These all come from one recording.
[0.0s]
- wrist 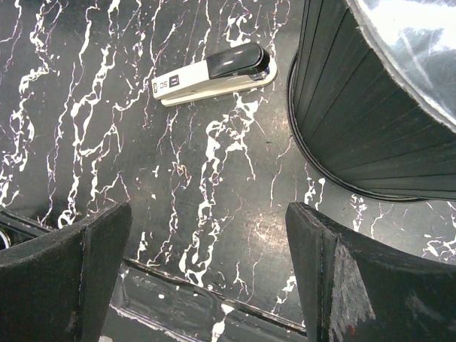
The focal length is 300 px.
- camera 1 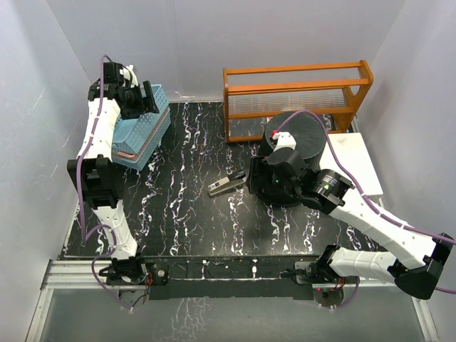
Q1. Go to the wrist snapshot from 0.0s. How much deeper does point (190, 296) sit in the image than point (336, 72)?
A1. 274 millimeters

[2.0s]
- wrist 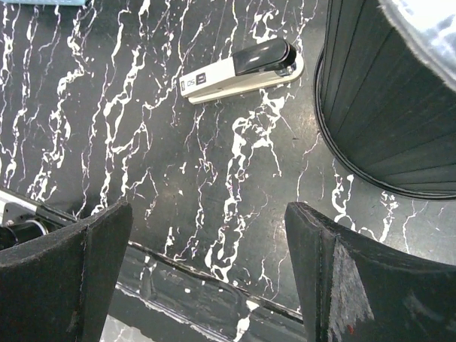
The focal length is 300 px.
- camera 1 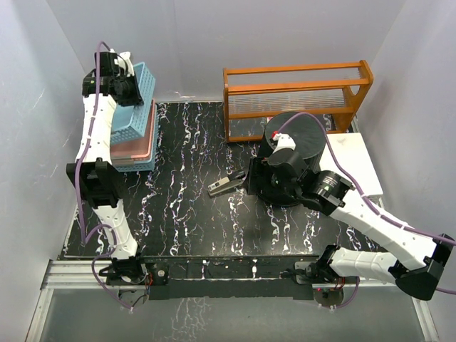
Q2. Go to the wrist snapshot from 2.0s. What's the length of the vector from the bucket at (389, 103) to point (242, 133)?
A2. 267 millimeters

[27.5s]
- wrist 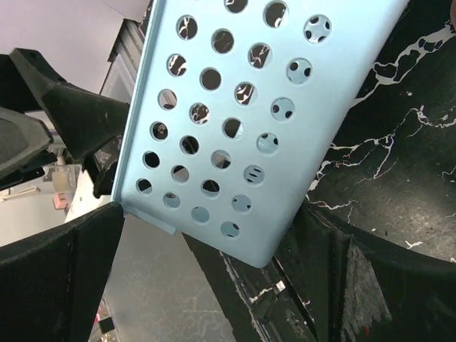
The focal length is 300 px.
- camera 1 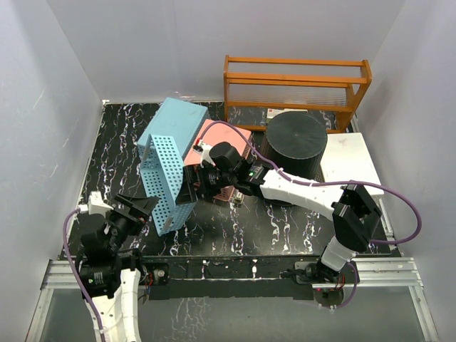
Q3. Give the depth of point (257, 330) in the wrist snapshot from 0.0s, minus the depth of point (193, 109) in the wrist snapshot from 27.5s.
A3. 245 millimeters

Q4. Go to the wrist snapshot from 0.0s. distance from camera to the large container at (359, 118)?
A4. 127 millimeters

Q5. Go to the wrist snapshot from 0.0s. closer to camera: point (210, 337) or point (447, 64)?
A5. point (447, 64)

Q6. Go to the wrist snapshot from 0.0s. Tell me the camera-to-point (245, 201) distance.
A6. 370 millimeters

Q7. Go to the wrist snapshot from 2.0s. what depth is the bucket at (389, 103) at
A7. 118 millimeters

